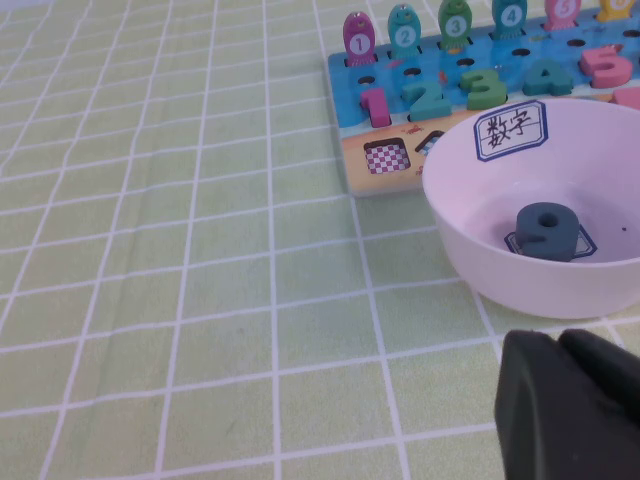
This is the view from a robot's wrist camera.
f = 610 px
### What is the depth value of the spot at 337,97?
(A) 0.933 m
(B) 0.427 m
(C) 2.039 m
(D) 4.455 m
B

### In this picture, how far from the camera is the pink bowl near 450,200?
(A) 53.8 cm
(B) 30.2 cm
B

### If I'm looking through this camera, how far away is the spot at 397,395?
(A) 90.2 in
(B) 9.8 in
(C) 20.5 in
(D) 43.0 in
B

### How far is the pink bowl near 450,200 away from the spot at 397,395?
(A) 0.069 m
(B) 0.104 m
B

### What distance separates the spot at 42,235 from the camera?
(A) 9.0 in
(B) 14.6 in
B

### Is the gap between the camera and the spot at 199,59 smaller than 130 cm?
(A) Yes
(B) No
A

